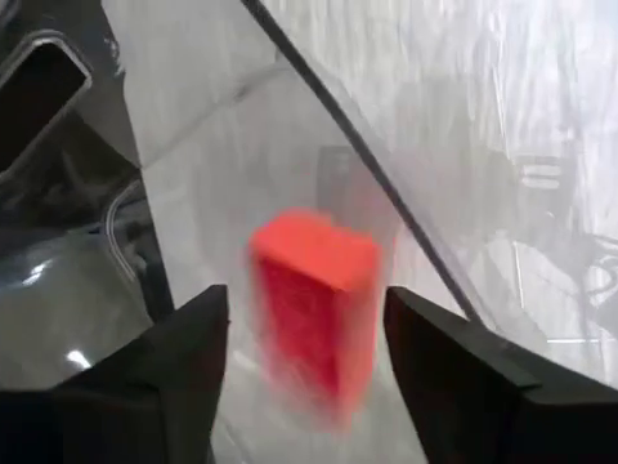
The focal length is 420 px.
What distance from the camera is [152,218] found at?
0.211 meters

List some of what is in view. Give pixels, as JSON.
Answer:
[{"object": "blurred red block", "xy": [316, 303]}]

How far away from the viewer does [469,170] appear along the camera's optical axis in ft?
0.547

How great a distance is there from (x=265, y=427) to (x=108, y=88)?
0.640ft

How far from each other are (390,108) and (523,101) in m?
0.046

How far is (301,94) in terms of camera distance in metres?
0.176

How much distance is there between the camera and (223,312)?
0.296ft

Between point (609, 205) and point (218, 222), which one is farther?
point (218, 222)

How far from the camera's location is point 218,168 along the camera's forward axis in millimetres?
194

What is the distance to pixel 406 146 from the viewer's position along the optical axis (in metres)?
0.170

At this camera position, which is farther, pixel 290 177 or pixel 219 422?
pixel 219 422

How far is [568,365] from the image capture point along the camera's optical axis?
0.575 feet

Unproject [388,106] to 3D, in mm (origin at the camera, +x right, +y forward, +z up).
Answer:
(31, 168, 50)

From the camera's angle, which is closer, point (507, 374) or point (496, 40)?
point (507, 374)

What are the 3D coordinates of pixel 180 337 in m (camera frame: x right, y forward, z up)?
(-0.023, 0.072, -0.018)

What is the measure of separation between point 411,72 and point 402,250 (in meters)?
0.071

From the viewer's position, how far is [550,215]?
0.163 meters

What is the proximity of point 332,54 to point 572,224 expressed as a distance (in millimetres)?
111
